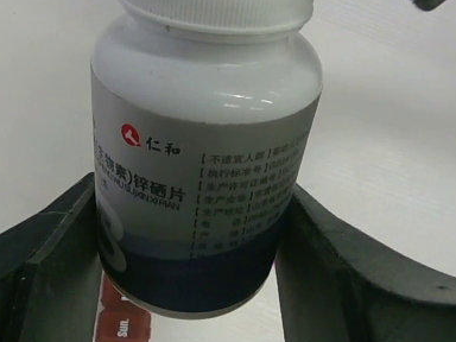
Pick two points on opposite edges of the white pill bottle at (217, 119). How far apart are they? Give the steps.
Physical span ≈ 4.5 cm
Endpoints: (94, 119), (312, 119)
Span in pixels = 312 - 94 = 218 px
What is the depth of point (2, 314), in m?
0.067
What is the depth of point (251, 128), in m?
0.084
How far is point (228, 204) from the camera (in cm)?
9.4
